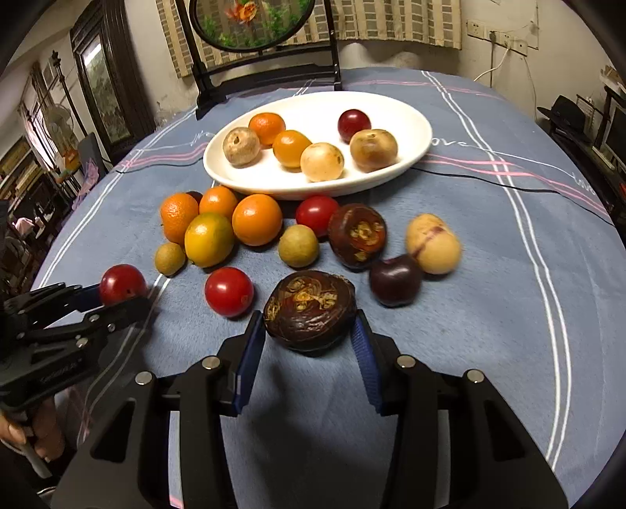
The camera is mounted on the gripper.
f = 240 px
(1) Which is closest to the camera between pixel column 338, row 97 and pixel column 351, row 218?
Solution: pixel column 351, row 218
(2) Distance from camera: which is greater, pixel column 417, row 218 or pixel column 293, row 74?
Solution: pixel column 293, row 74
(3) If I'm looking through this camera, how far away is pixel column 237, row 140? Roughly is fine. Write numbers in words.
Solution: nine inches
(4) Let me know the depth of pixel column 162, row 91. Roughly is fine. Write numbers in words.
Solution: forty-two inches
(5) Where along the depth axis is pixel column 123, row 148, counting from the camera? Roughly is fine. Write numbers in words.
Solution: forty-eight inches
(6) Pixel column 123, row 148 from pixel column 237, row 140, distance? Roughly is fine. Write numbers in words.
Solution: sixty-nine inches
